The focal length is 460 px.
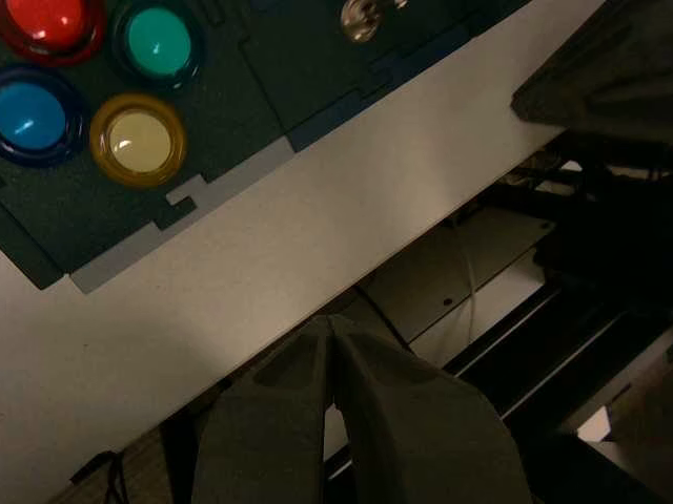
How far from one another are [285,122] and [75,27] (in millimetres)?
81

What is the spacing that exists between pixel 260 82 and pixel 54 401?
22.9 centimetres

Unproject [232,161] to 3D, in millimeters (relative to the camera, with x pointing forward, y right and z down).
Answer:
(182, -42, -37)

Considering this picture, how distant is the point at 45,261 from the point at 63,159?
38 mm

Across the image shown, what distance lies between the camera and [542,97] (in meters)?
0.208

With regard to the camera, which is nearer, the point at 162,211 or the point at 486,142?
the point at 162,211

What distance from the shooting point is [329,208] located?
1.013 ft

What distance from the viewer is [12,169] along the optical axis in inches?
5.64

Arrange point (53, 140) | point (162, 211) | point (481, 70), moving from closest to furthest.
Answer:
point (53, 140) < point (162, 211) < point (481, 70)

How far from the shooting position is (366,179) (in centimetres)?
31.5

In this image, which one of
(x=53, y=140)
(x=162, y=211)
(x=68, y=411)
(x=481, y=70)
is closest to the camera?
(x=53, y=140)

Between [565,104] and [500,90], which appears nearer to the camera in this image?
[565,104]

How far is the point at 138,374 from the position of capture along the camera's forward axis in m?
0.282

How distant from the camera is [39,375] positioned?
254mm

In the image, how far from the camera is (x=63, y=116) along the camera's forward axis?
0.145 m

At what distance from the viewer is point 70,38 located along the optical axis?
0.463 ft

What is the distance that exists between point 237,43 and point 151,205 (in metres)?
0.070

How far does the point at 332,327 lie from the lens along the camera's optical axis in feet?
0.420

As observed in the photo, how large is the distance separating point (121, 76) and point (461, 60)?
241mm

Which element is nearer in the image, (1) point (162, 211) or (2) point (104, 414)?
(1) point (162, 211)

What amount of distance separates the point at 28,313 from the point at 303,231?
170 millimetres

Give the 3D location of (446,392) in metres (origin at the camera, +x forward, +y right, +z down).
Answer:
(0.088, 0.021, 0.027)

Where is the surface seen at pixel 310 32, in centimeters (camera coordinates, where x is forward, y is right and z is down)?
(18.1, -1.0, -8.8)
